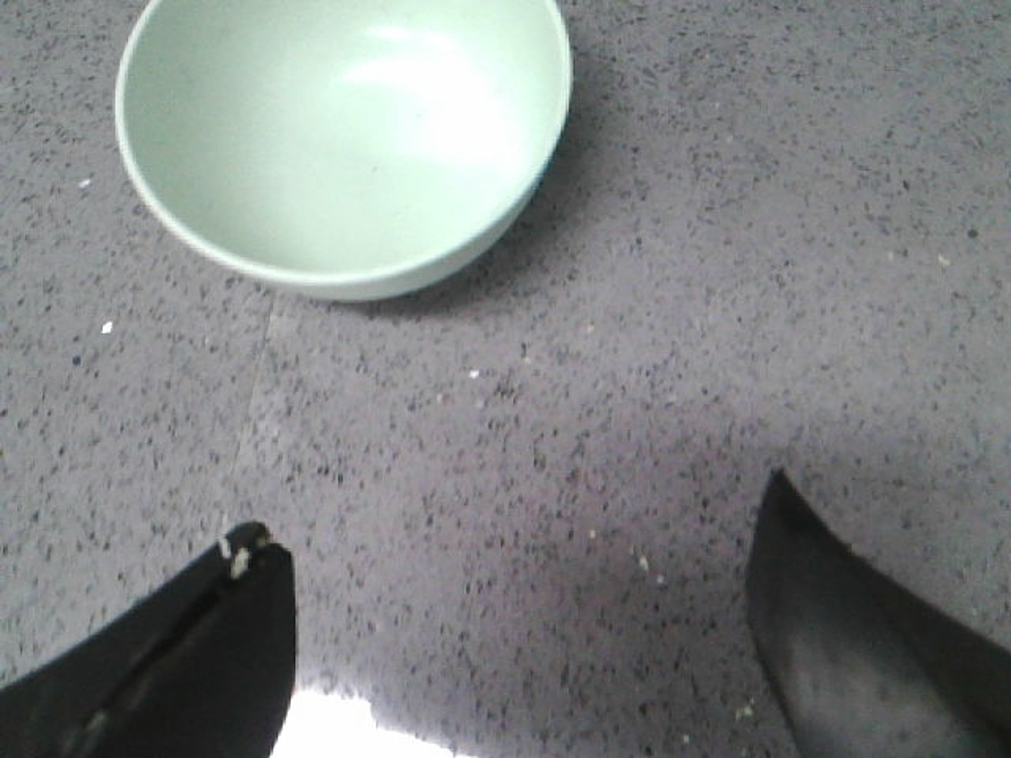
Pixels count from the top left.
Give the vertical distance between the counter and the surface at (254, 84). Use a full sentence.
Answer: Measured up from the counter, the surface at (254, 84) is at 1.8 centimeters.
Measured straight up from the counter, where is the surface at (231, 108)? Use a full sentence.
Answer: Relative to the counter, the height of the surface at (231, 108) is 2.0 centimeters.
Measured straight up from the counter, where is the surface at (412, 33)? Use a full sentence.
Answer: Measured up from the counter, the surface at (412, 33) is at 1.5 centimeters.
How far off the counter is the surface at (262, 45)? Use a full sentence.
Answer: Relative to the counter, the height of the surface at (262, 45) is 2.5 centimeters.
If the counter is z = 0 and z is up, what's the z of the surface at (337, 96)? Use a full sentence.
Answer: Relative to the counter, the height of the surface at (337, 96) is 0.0 centimeters.
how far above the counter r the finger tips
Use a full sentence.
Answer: The tool tip's height over the counter is 12.4 centimeters.
